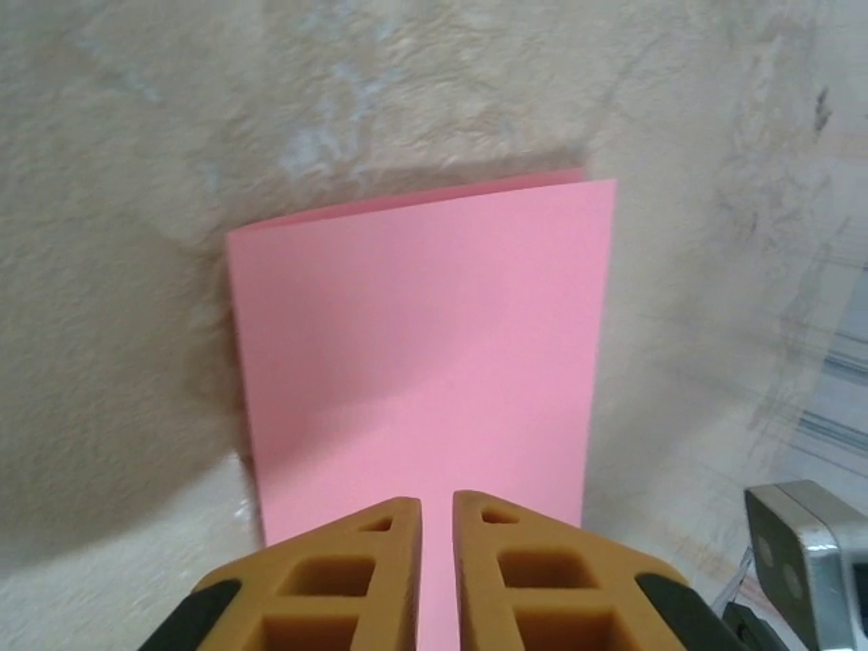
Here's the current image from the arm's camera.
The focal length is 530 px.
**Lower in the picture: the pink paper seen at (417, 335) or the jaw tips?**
The jaw tips.

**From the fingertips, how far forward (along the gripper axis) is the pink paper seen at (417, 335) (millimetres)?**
Approximately 32 mm.

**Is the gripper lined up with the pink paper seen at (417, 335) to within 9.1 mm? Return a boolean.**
False

